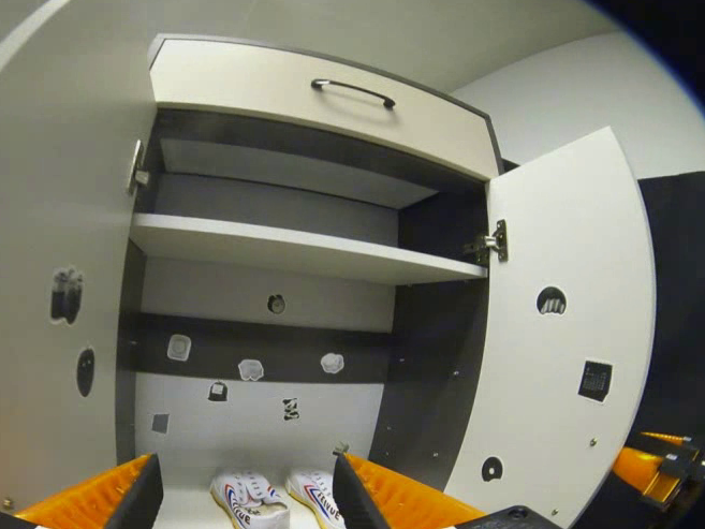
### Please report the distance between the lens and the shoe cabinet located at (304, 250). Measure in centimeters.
41.2 cm

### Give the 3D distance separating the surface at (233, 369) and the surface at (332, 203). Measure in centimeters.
40.3 cm

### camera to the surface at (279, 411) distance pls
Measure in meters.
0.564 m

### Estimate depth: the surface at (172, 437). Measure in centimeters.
47.2 cm

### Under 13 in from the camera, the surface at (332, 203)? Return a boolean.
False

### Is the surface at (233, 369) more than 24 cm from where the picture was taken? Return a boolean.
True

